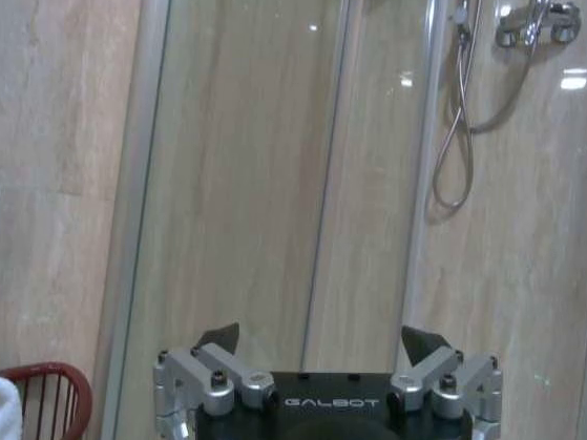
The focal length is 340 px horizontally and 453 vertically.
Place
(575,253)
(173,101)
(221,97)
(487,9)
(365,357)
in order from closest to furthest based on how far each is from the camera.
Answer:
(365,357) → (221,97) → (173,101) → (575,253) → (487,9)

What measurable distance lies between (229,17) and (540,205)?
97.2cm

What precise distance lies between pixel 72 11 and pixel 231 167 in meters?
0.310

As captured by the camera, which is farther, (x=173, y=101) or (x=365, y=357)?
(x=173, y=101)

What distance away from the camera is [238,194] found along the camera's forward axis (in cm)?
51.5

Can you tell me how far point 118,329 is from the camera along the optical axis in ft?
1.985

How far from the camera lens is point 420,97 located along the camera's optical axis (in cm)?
41.7

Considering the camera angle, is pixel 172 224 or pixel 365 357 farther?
pixel 172 224

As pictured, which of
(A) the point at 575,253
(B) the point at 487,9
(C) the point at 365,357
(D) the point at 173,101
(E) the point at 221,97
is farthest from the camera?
(B) the point at 487,9

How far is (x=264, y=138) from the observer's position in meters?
0.497

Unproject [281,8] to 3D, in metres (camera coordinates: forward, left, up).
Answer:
(0.498, 0.016, 0.230)

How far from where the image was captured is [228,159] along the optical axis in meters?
0.532

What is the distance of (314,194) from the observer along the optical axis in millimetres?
446

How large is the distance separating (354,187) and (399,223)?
6.5cm

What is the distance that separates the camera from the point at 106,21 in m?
0.584

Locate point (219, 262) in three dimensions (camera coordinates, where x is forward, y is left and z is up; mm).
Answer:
(526, 112, -48)

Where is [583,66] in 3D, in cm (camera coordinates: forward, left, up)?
(97.5, -85.0, 33.7)

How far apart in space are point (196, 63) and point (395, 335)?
45.6 centimetres

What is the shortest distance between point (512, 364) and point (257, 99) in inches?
37.80

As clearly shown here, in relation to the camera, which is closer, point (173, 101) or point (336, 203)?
point (336, 203)

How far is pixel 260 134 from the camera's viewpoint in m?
0.501

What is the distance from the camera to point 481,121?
110.0 centimetres

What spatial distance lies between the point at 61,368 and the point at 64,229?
165mm
